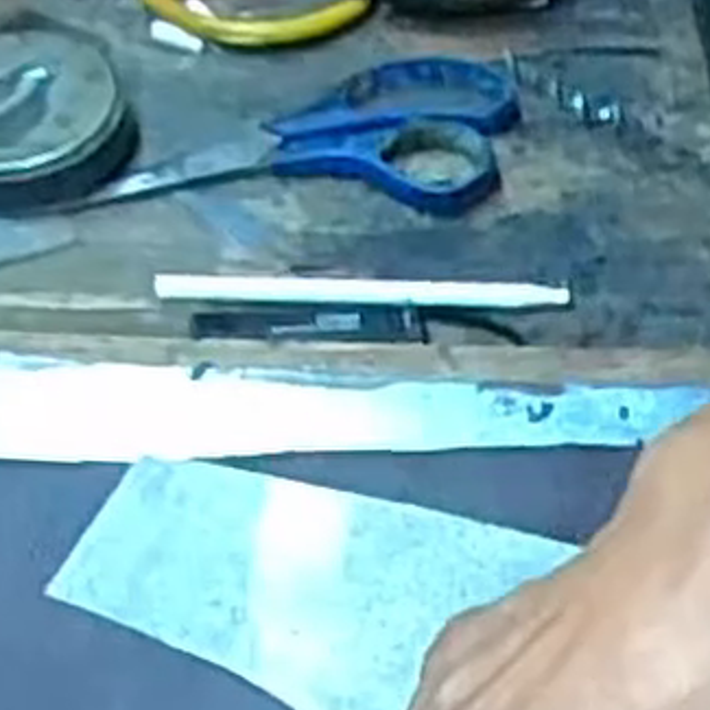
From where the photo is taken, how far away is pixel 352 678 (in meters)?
0.419

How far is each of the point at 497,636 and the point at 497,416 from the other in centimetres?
16.3

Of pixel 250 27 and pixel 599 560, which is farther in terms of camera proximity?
pixel 250 27

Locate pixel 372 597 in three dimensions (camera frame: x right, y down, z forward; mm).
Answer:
(5, 70, 433)

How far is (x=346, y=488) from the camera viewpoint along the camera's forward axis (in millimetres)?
455

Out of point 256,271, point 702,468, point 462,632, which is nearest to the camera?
point 702,468

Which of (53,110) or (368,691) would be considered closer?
(368,691)

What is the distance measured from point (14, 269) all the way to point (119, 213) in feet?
0.142

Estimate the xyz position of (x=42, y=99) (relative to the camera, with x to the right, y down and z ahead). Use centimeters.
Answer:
(-11.2, -9.1, 56.8)

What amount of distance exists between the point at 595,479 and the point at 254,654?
4.49 inches

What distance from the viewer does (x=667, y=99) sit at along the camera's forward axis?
23.52 inches

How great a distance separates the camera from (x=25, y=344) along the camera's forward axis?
0.502 metres

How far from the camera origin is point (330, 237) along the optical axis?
0.562 metres

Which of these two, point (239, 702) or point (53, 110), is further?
point (53, 110)

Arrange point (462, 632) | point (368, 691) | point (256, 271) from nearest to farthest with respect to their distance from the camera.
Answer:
point (462, 632), point (368, 691), point (256, 271)

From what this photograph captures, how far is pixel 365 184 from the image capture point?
56.8 centimetres

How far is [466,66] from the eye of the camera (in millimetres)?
599

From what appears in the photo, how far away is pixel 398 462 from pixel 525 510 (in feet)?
0.144

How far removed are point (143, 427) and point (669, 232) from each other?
0.208 meters

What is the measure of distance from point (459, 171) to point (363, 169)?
3.7cm

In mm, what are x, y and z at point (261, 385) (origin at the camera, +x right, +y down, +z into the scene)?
(-30, 10, 488)

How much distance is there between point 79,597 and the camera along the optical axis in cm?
44.2

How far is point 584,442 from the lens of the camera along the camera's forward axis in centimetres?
46.4
